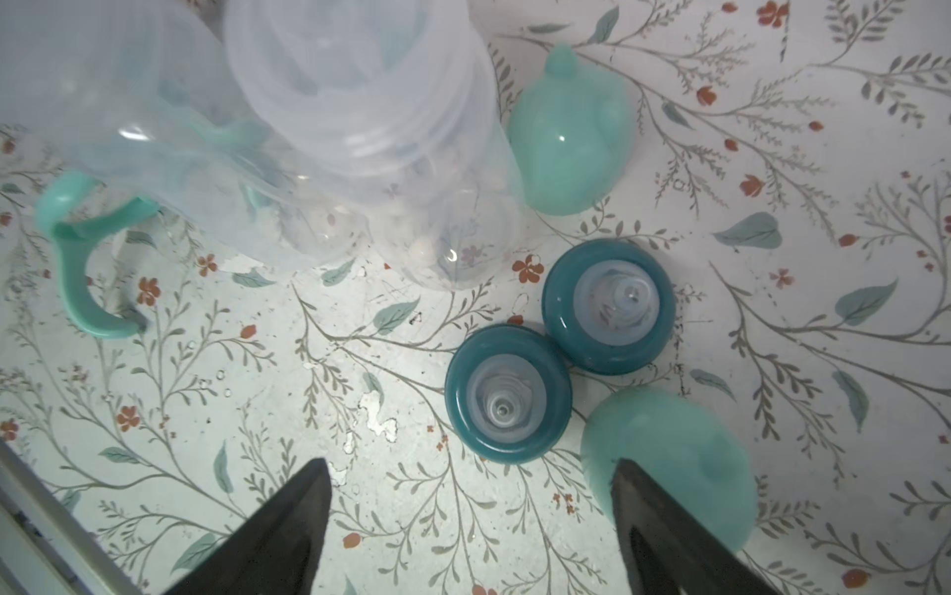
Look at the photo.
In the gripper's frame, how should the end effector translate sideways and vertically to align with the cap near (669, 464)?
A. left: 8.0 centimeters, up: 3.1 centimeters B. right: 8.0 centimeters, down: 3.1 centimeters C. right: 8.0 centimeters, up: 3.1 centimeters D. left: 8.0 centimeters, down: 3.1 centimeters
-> B.
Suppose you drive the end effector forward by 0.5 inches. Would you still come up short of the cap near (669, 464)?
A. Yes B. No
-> A.
